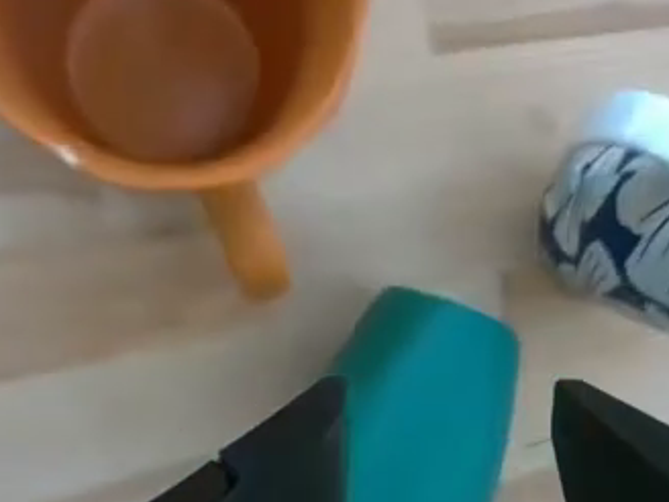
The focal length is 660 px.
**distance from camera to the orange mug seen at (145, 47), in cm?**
About 22.8 cm.

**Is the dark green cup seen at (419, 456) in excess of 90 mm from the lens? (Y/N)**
Y

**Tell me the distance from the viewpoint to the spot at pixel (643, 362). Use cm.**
The spot at pixel (643, 362) sits about 28.4 cm away.

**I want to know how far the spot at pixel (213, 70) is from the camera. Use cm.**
It's about 23.3 cm away.

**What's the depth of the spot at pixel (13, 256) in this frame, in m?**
The spot at pixel (13, 256) sits about 0.226 m away.

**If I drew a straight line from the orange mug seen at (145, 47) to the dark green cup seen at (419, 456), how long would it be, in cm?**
Close to 15.8 cm.

